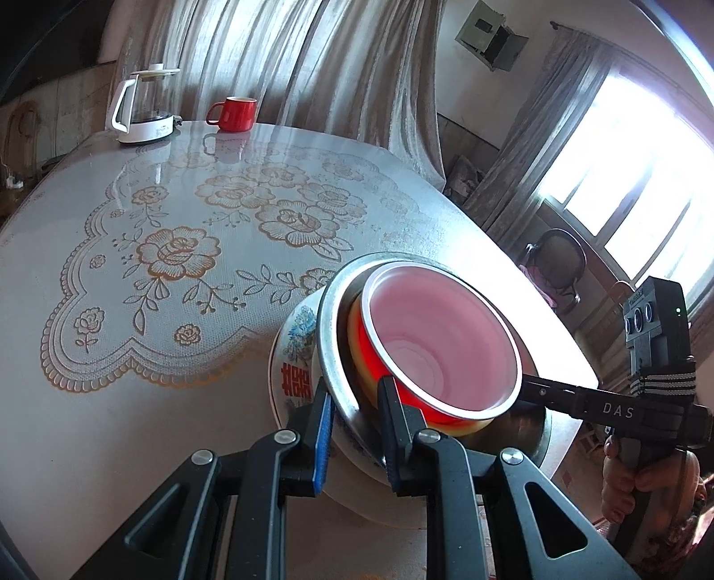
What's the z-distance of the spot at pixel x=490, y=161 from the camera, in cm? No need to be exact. About 220 centimetres from the camera.
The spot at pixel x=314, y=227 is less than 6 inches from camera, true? no
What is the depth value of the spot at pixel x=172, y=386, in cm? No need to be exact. Close to 15 centimetres.
